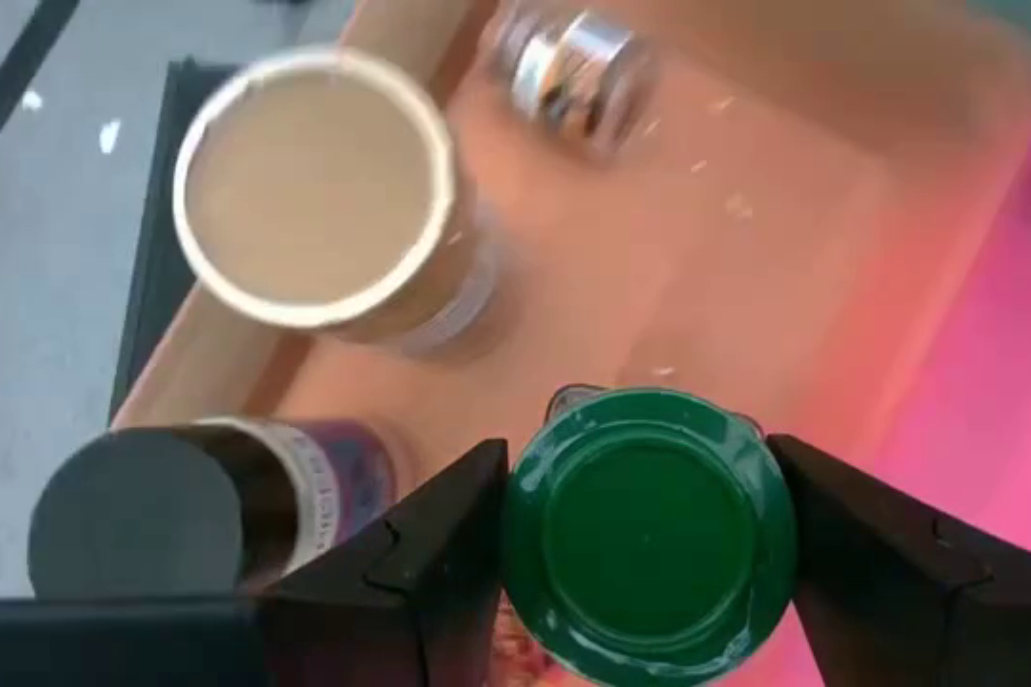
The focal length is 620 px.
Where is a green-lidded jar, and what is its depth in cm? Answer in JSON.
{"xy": [648, 531], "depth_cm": 8.4}
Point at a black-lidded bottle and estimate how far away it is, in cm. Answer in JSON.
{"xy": [121, 539], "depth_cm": 11.4}
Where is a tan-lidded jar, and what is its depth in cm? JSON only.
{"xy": [315, 191], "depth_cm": 12.0}
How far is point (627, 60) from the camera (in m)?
0.196
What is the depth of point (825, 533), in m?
0.081
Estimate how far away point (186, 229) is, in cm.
12.0
